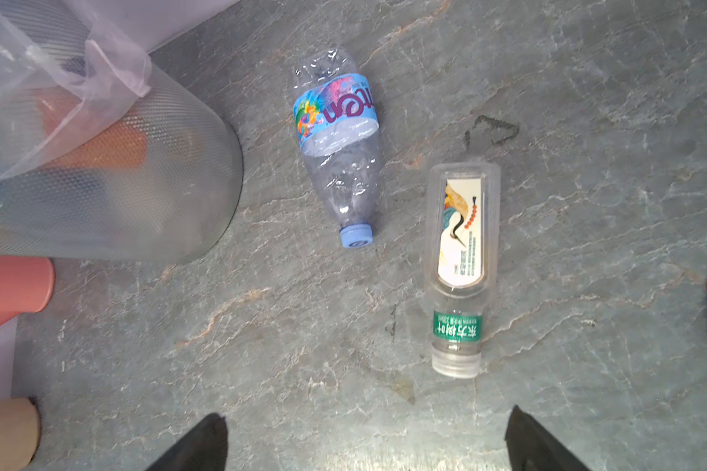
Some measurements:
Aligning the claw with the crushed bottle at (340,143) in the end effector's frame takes three centimetres left and four centimetres up.
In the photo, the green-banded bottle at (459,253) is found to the right of the gripper.
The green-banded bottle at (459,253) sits twenty-four centimetres from the camera.
